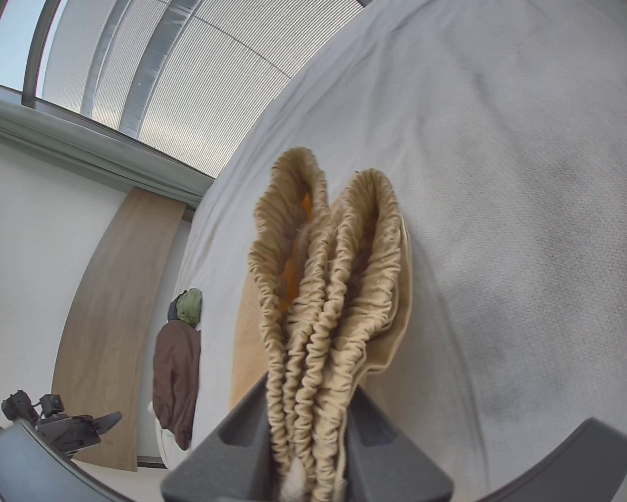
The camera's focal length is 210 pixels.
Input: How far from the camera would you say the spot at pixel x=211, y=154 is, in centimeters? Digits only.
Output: 115.0
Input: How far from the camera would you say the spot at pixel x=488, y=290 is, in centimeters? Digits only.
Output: 9.5
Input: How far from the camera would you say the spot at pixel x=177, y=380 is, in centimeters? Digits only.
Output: 37.6
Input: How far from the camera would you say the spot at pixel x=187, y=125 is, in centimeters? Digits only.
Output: 98.2
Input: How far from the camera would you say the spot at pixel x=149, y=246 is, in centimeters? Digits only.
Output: 96.7
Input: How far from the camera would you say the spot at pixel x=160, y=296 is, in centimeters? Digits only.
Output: 89.1
